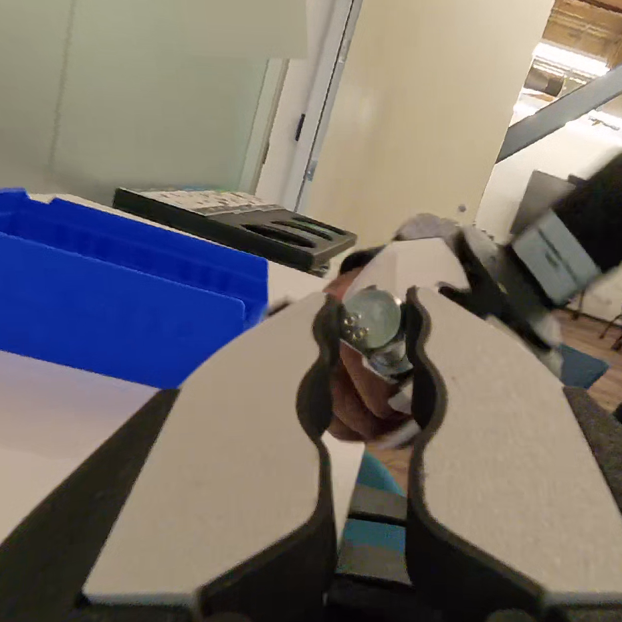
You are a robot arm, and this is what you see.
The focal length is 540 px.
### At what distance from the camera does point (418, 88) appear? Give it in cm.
286.5

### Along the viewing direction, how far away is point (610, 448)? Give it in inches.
3.1

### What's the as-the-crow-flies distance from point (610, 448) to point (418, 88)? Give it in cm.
307.5

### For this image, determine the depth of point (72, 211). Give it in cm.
64.5

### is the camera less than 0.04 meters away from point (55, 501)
no

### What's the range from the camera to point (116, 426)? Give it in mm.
418

